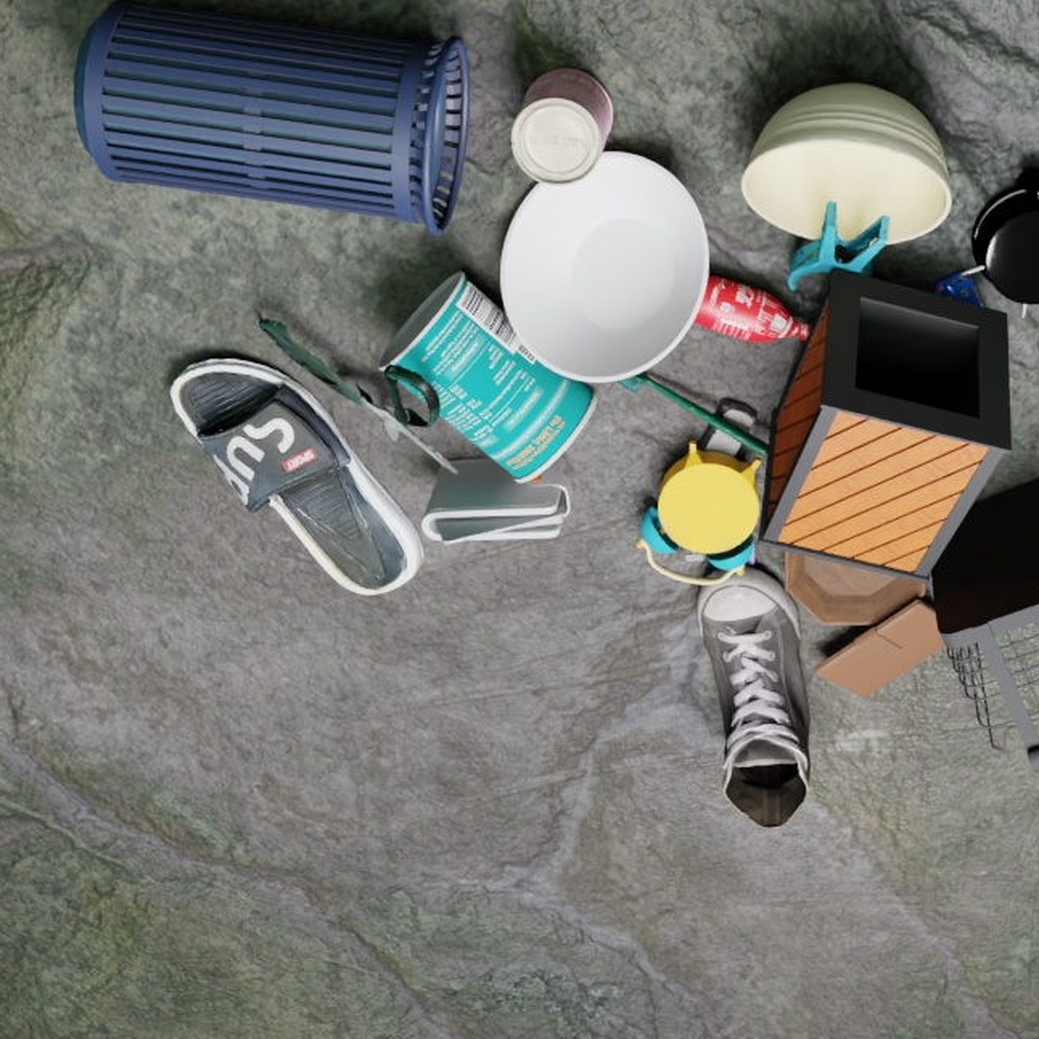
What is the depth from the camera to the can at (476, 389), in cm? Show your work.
Edges: (413, 312), (566, 450)
Physical size across the line of sight ≈ 16.3 cm
Size in the image = √((566 - 413)² + (450 - 312)²) = 206 px
Focal length ≈ 1480 px
Distance from the camera = focal length × physical size / size in the image = 1480 × 16.3 / 206 = 117.1 cm
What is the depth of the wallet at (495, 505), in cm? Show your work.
Edges: (427, 505), (569, 499)
Physical size across the line of sight ≈ 11.8 cm
Size in the image = √((569 - 427)² + (505 - 499)²) = 142 px
Distance from the camera = focal length × physical size / size in the image = 1480 × 11.8 / 142 = 123.0 cm
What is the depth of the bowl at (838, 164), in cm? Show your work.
Edges: (741, 179), (948, 179)
Physical size across the line of sight ≈ 15.0 cm
Size in the image = 948 - 741 = 207 px
Distance from the camera = focal length × physical size / size in the image = 1480 × 15.0 / 207 = 107.2 cm
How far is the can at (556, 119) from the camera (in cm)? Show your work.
Edges: (562, 68), (562, 183)
Physical size across the line of sight ≈ 8.4 cm
Size in the image = 183 - 68 = 115 px
Distance from the camera = focal length × physical size / size in the image = 1480 × 8.4 / 115 = 108.1 cm
